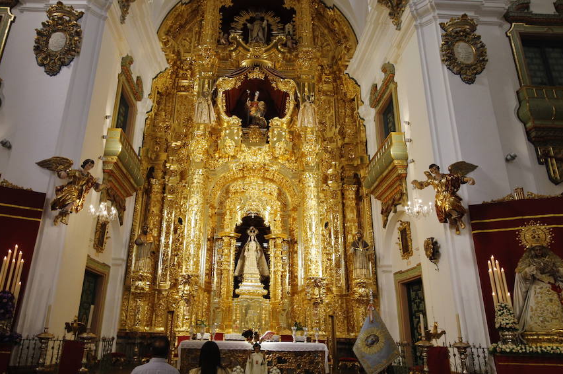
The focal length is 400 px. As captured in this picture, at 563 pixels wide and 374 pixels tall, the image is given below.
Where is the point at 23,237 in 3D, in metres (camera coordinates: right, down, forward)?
(-4.92, 0.97, 7.31)

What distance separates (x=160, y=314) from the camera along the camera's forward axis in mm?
12302

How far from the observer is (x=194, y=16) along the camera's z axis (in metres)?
17.2

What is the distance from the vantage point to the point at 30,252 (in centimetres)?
731

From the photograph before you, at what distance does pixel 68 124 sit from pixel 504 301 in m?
9.28

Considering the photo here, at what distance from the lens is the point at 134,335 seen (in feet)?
38.3

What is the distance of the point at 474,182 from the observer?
26.2 ft

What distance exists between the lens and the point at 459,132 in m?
9.11

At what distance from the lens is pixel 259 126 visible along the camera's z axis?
1561cm

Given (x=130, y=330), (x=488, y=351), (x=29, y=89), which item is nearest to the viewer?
(x=488, y=351)

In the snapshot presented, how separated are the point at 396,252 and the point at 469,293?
4.36 meters

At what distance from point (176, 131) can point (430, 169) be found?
9441mm

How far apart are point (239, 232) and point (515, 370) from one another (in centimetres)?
1005

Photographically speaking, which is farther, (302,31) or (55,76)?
(302,31)

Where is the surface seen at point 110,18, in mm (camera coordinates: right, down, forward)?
(-4420, -4325, 10180)

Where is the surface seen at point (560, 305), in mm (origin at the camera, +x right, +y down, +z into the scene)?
(4576, 1975, 7072)

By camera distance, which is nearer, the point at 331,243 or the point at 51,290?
the point at 51,290

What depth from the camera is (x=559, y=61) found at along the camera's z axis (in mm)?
10996

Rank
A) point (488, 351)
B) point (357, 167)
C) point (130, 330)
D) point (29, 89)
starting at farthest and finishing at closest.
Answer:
point (357, 167) > point (130, 330) > point (29, 89) > point (488, 351)

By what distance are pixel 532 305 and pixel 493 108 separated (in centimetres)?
453

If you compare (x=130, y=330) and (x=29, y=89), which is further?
(x=130, y=330)

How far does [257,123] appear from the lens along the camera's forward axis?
15783 mm

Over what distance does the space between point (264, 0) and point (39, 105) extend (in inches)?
480
